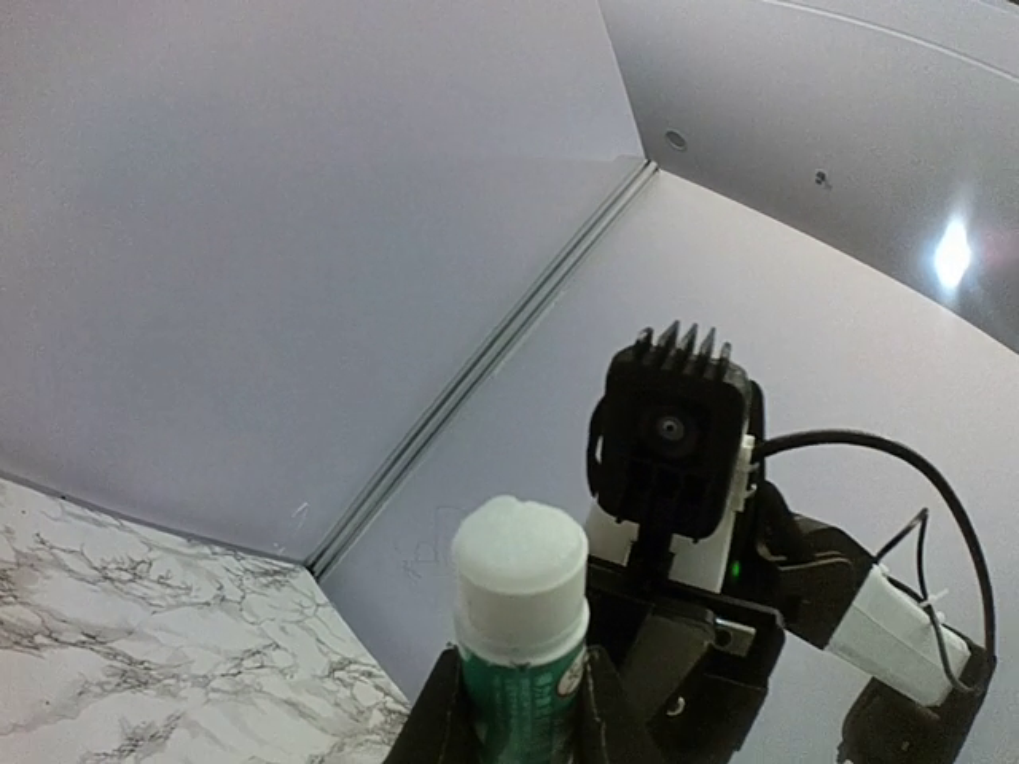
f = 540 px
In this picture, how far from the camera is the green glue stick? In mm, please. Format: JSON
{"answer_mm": 63}
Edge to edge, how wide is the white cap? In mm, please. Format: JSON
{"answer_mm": 16}
